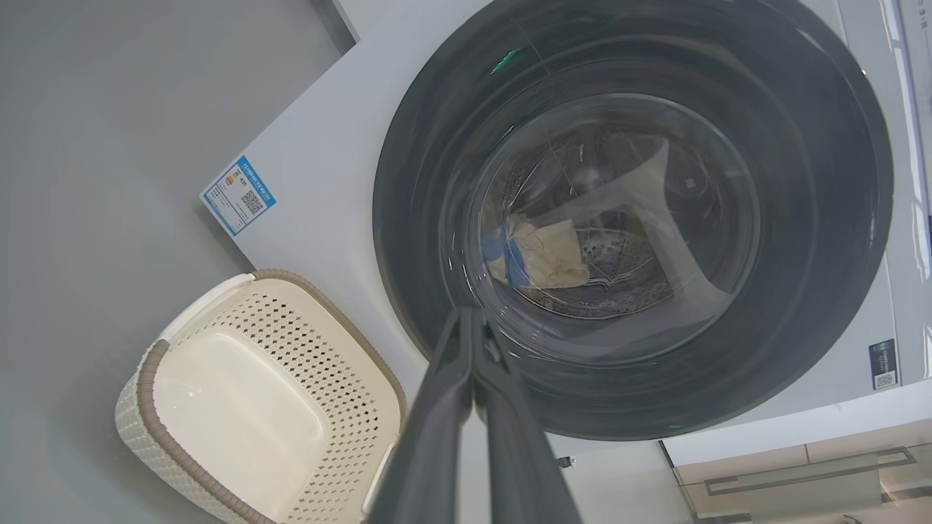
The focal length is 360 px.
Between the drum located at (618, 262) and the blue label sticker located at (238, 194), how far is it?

405 millimetres

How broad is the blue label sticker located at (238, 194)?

56 millimetres

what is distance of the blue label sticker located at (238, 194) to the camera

379 millimetres

